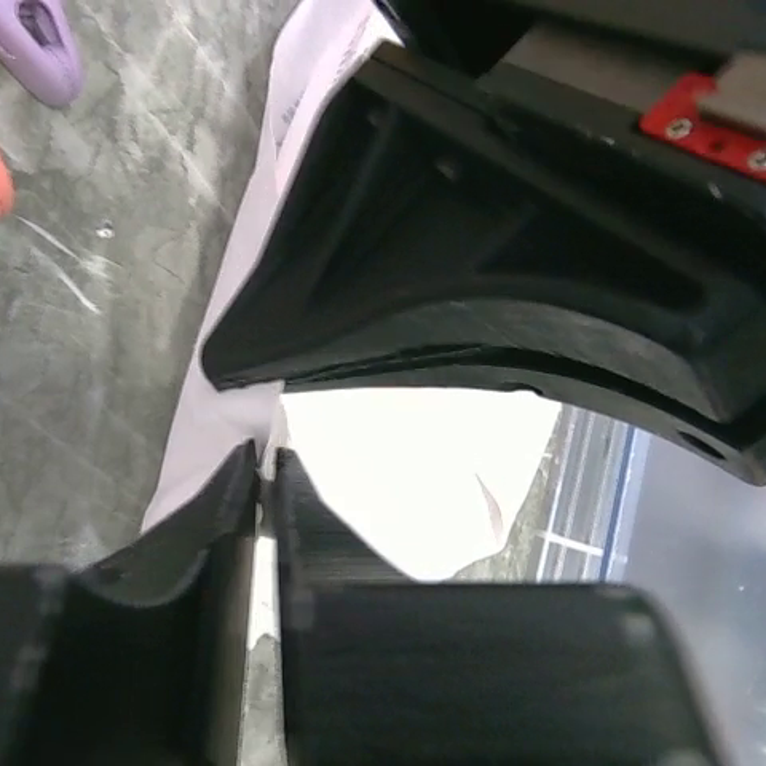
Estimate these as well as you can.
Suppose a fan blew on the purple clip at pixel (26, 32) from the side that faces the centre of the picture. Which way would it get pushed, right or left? left
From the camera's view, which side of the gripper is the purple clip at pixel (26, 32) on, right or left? left
